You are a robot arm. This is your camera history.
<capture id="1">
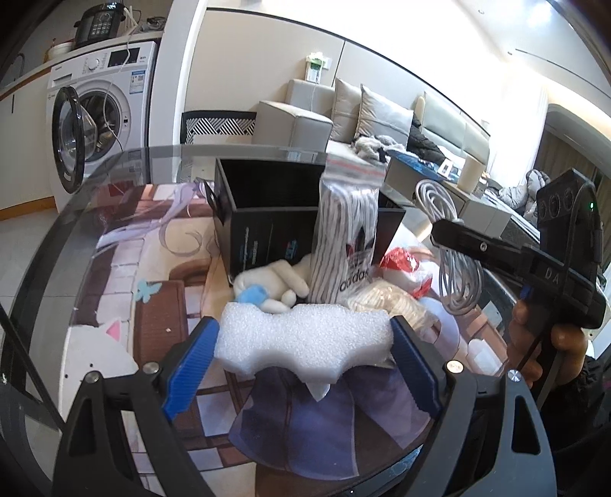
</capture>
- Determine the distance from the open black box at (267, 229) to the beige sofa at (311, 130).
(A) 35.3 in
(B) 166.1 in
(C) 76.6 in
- (A) 35.3 in
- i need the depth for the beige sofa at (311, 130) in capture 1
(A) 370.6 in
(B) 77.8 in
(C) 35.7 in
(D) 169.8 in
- (C) 35.7 in
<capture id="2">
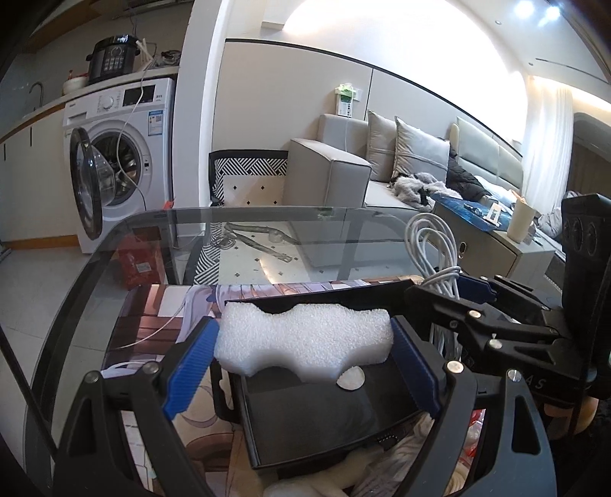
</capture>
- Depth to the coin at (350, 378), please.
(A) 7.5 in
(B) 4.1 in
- (A) 7.5 in
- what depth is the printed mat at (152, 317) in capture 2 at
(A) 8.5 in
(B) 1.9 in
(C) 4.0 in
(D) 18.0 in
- (A) 8.5 in
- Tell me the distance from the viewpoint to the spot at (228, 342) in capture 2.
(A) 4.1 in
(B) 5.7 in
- (A) 4.1 in
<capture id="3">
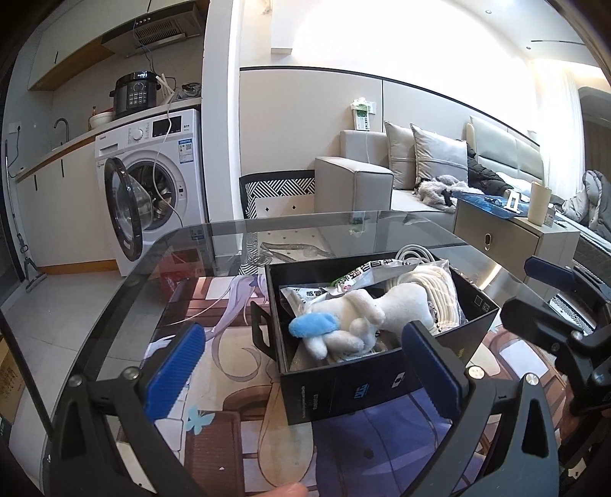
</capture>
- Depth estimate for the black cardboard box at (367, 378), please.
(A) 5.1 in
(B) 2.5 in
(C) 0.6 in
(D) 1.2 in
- (A) 5.1 in
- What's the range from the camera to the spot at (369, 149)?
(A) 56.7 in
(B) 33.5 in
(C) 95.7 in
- (A) 56.7 in
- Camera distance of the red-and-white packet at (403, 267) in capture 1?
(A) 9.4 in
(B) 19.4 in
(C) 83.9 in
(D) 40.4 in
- (A) 9.4 in
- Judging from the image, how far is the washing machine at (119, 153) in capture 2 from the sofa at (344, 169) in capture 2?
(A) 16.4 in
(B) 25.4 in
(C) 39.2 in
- (C) 39.2 in
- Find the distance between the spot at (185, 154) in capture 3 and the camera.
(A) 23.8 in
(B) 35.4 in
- (B) 35.4 in
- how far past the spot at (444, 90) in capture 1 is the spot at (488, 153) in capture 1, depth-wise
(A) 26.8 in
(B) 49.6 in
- (A) 26.8 in
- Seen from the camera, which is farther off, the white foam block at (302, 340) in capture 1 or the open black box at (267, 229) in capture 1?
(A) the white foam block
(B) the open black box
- (B) the open black box
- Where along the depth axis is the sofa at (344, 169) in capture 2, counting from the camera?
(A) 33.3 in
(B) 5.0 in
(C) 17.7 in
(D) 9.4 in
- (A) 33.3 in
